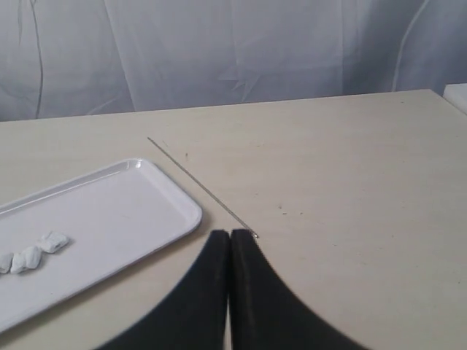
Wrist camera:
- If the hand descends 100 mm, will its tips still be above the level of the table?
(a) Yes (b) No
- a
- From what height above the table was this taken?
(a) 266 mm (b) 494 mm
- a
